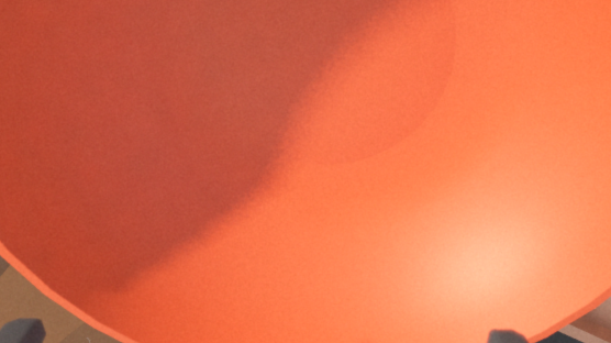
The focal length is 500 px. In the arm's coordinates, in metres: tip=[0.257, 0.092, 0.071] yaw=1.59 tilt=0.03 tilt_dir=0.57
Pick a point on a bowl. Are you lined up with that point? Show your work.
Bowl: pixel (319, 124)
Spot straight below the gripper: (287, 131)
Offset right in the image ~ 0.011 m
Offset up in the image ~ 0.003 m
Image right, in the arm's axes = (cos(yaw), sin(yaw)) = (cos(1.59), sin(1.59)) = (-0.019, 1.000)
Image up, in the arm's axes = (-sin(yaw), cos(yaw)) = (-1.000, -0.019)
Move = offset right * image right + offset up * image up = 0.011 * (-0.019, 1.000) + 0.003 * (-1.000, -0.019) = (-0.003, 0.011) m
Target = tip + move = (0.257, 0.092) + (-0.003, 0.011) = (0.254, 0.103) m
Length of the move = sqrt((-0.003)**2 + 0.011**2) = 0.011 m
Lined up (within 0.02 m)? 0.011 < 0.02, so yes
